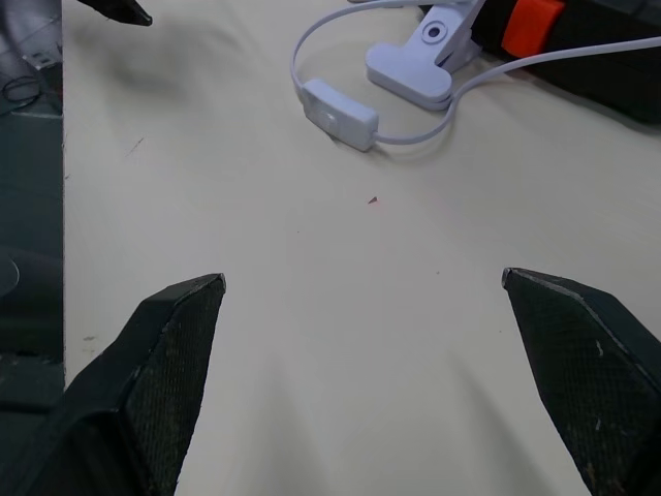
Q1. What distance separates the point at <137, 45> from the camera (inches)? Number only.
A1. 12.9

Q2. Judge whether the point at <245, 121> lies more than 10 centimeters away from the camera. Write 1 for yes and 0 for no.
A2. 1

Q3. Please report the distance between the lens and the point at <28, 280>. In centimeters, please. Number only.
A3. 36.1

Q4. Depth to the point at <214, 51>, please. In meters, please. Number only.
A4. 0.325

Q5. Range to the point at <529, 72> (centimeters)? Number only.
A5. 31.9

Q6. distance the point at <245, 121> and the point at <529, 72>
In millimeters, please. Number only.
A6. 227

